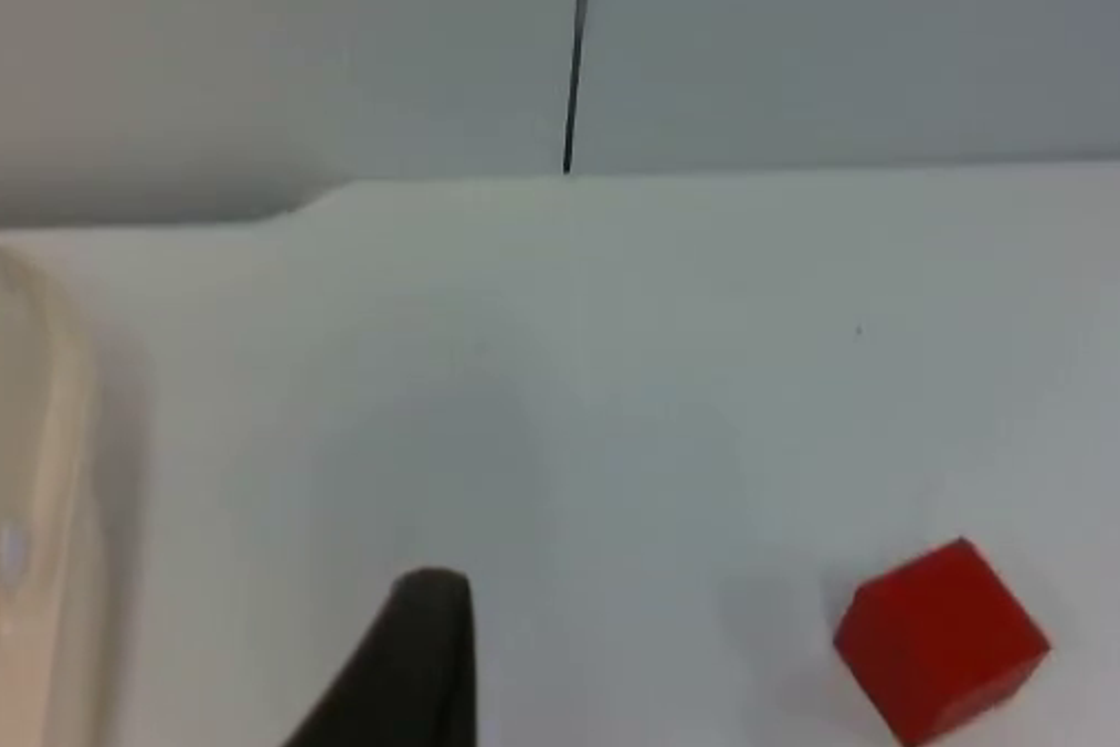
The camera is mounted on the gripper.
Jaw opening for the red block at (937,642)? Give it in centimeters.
6.7cm
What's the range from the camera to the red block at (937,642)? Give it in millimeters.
470mm
